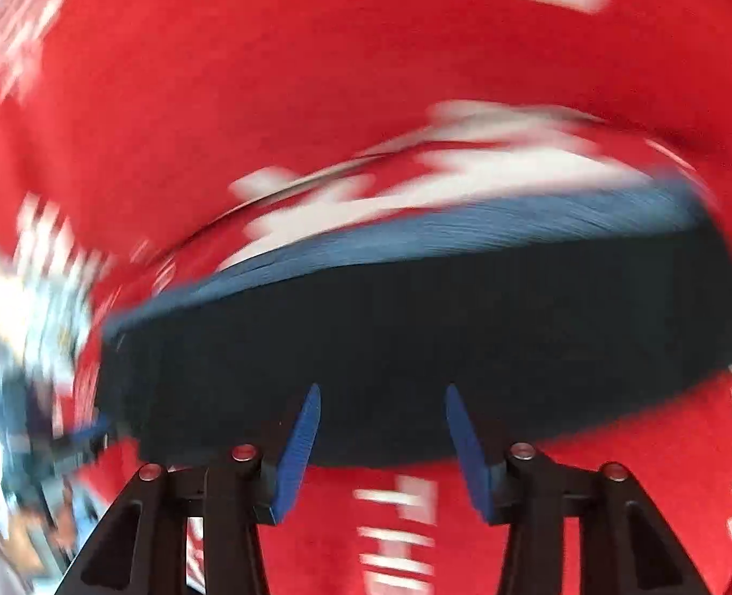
Query: From where this photo was taken, how far away is the point at (x=273, y=205)?
Result: approximately 34.8 centimeters
Query: Going by depth from the camera, is the point at (x=312, y=553) the nearer one relative to the point at (x=550, y=58)? (yes/no)
Result: no
Query: Find which of the point at (x=520, y=212) and the point at (x=545, y=389) lies farther from the camera.
Result: the point at (x=520, y=212)
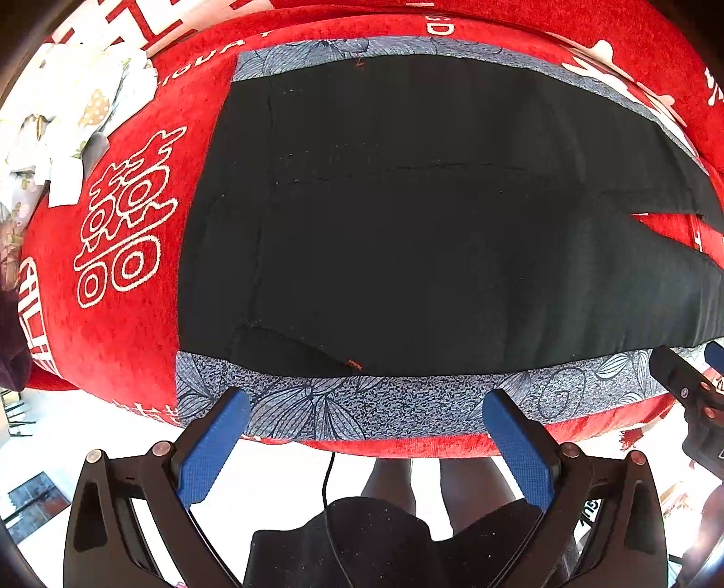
Query: From where this photo was taken, how far away is the point at (x=475, y=124)?
Result: approximately 15.3 centimeters
Query: Going by depth from the camera, is the point at (x=253, y=421) the nearer one relative to the point at (x=270, y=463)? (yes/no)
Result: yes
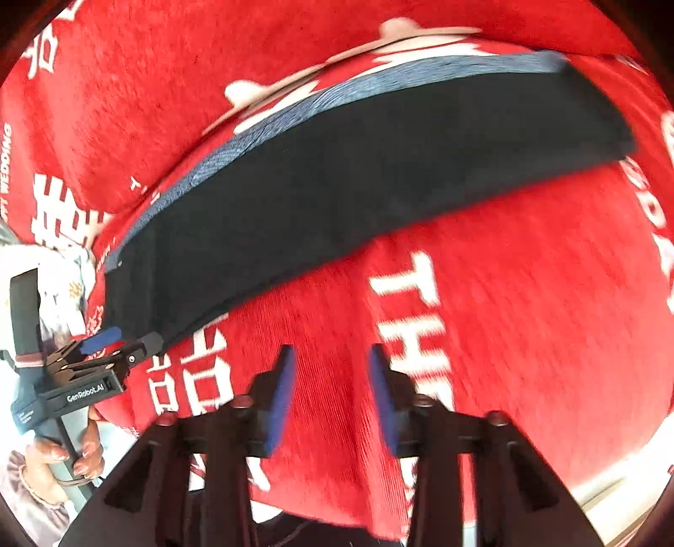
Query: From where this photo was taken, how far away is the point at (x=343, y=293)?
Result: approximately 17.3 centimeters
Query: Going by depth from the camera, is the point at (x=156, y=154) the nearer one relative to the point at (x=535, y=258)? (yes/no)
Result: no
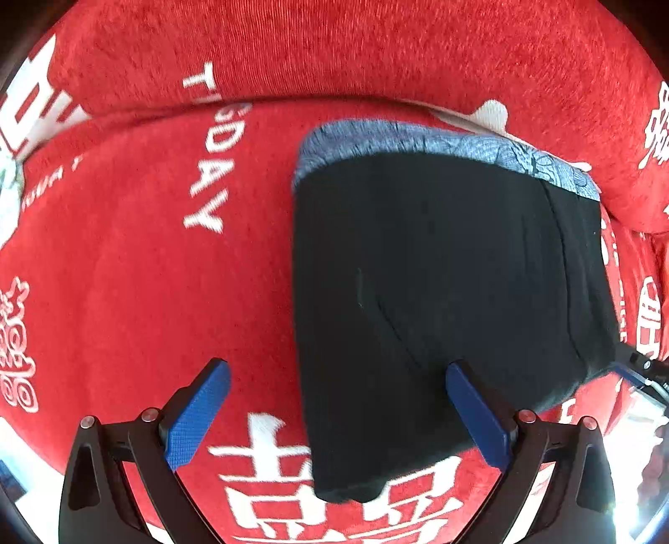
Query: From where this photo was taken, how far away is the point at (x=297, y=151)?
Result: approximately 18.5 centimeters
Query: Going by depth from the camera, is the point at (x=311, y=356) the nearer one relative to the point at (x=233, y=242)? (yes/no)
Result: yes
